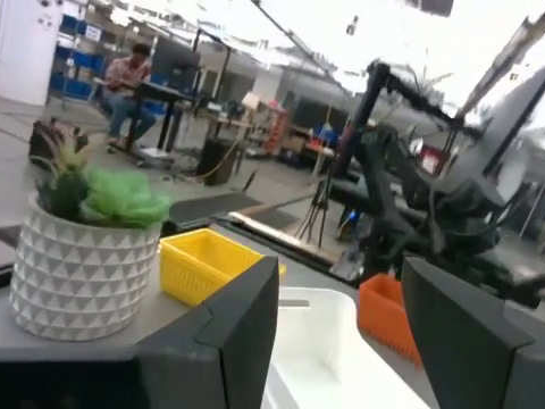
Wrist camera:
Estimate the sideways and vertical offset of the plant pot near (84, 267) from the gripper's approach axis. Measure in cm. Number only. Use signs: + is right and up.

[-22.7, -11.9]

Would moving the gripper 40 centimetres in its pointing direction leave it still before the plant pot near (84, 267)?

no

